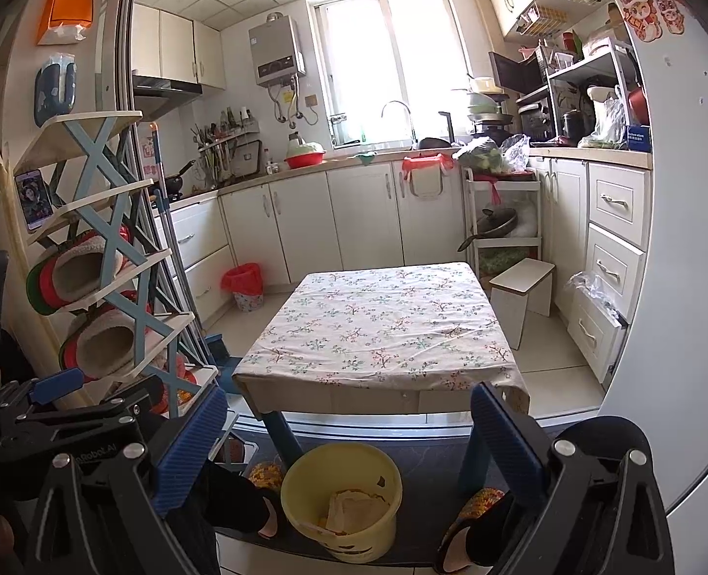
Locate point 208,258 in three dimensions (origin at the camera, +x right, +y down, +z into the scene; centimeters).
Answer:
(-89.9, -19.0, 170.8)

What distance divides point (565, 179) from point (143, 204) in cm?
144.8

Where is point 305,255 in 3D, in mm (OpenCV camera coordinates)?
(-304, -201, 1878)

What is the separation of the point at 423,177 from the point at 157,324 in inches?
53.56

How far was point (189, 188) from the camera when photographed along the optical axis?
83.74 inches

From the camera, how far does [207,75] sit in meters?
1.690

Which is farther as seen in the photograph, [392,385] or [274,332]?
[274,332]

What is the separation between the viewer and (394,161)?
60.65 inches

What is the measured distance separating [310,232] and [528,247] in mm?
1249

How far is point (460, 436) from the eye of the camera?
775 millimetres

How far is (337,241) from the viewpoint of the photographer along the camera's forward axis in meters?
1.796

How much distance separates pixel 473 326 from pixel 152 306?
0.777 meters

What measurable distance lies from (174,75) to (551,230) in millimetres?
2428

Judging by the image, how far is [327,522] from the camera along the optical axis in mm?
507

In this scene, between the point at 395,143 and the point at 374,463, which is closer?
the point at 374,463

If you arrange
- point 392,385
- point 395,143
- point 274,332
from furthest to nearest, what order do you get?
point 395,143
point 274,332
point 392,385

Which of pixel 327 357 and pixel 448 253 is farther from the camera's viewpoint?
pixel 448 253

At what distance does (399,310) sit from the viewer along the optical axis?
68.0cm

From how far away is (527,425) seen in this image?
78mm

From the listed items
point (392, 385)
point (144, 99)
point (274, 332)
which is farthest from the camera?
point (144, 99)

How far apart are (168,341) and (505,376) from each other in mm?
659

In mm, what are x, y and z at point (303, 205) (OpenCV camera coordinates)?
(-302, -497, 1744)

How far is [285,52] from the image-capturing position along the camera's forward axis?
5.537 feet
